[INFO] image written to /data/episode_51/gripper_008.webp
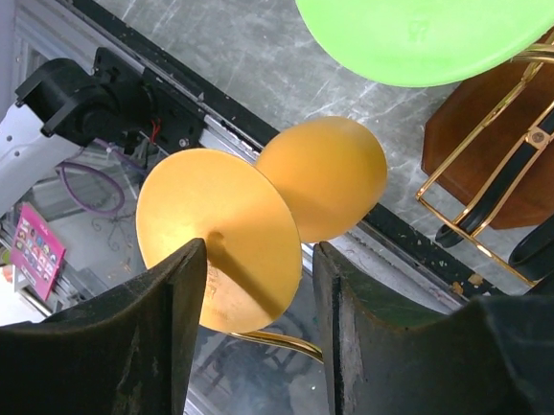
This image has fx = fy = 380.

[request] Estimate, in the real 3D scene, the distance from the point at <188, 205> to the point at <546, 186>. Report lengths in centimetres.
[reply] Approximately 31.3 cm.
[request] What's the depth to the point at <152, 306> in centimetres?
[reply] Approximately 8.8 cm.
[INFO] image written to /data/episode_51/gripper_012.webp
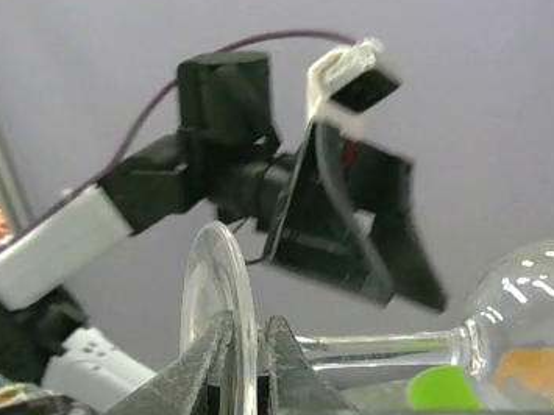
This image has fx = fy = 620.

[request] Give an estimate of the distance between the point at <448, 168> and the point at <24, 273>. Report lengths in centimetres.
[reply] Approximately 54.8 cm.
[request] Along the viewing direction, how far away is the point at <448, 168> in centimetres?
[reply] Approximately 83.2 cm.
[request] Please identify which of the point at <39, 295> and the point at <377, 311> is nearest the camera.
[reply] The point at <39, 295>.
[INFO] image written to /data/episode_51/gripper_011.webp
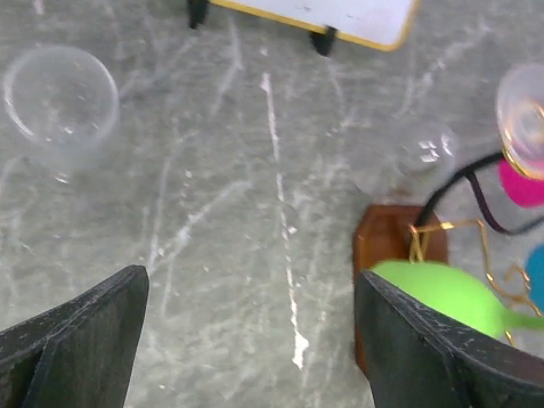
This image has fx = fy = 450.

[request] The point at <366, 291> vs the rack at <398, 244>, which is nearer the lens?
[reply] The point at <366, 291>.
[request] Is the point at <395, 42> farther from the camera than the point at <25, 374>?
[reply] Yes.
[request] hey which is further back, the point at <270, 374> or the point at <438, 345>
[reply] The point at <270, 374>.
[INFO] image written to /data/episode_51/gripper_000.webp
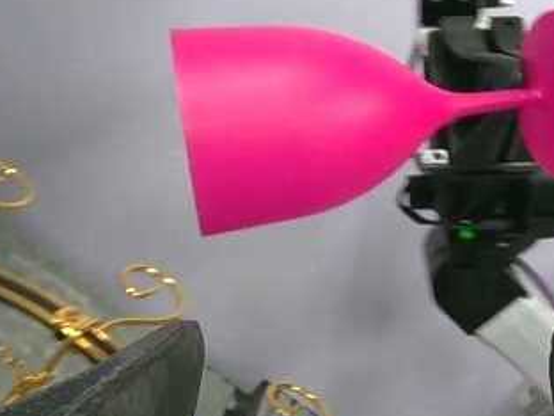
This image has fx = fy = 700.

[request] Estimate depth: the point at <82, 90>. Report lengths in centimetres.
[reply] Approximately 86.6 cm.
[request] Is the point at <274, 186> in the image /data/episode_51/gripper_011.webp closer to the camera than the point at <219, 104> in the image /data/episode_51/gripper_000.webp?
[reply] No.
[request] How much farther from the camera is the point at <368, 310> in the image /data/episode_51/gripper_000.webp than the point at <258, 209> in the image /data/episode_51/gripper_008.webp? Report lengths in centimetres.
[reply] 76.2 cm.
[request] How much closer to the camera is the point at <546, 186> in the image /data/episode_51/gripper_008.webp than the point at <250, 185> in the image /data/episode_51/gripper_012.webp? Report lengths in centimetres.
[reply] 14.6 cm.
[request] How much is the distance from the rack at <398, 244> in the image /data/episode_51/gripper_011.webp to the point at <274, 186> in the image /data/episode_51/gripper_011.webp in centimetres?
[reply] Approximately 16.5 cm.
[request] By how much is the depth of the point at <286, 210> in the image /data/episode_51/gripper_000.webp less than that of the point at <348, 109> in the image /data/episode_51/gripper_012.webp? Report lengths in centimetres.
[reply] 15.9 cm.
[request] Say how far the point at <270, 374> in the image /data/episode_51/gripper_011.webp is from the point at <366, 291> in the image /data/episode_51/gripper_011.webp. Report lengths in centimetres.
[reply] Approximately 36.9 cm.
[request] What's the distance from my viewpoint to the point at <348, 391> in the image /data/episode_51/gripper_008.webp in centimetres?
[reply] Approximately 8.9 cm.
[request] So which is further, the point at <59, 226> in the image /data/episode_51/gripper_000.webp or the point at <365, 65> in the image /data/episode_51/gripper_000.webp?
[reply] The point at <59, 226> in the image /data/episode_51/gripper_000.webp.
